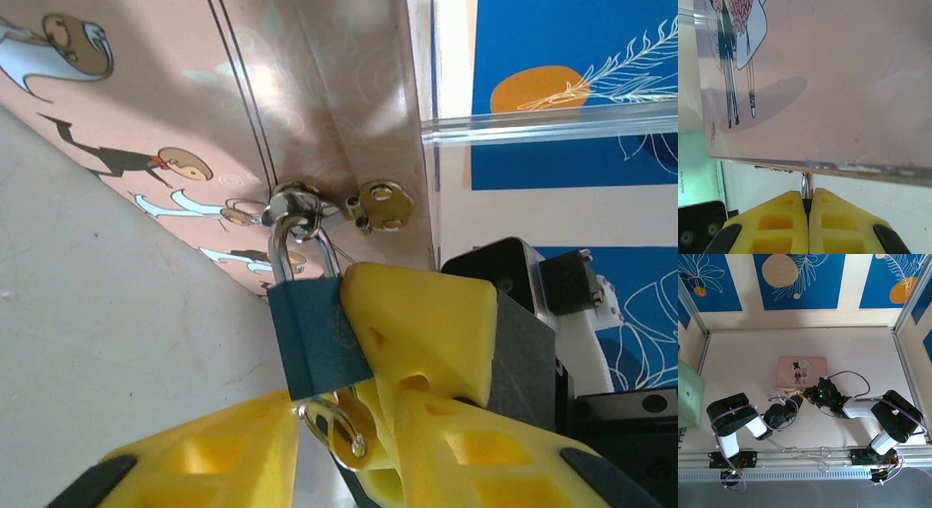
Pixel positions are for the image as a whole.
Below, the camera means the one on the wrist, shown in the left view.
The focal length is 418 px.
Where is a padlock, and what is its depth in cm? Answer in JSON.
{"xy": [318, 341], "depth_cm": 8.6}
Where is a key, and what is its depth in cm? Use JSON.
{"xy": [332, 430], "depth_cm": 9.9}
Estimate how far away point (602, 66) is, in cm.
66.6
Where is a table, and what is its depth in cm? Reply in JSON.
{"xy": [96, 349], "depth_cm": 11.0}
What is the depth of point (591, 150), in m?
0.754
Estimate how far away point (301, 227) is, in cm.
10.1
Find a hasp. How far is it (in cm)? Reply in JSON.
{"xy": [298, 204], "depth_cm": 9.9}
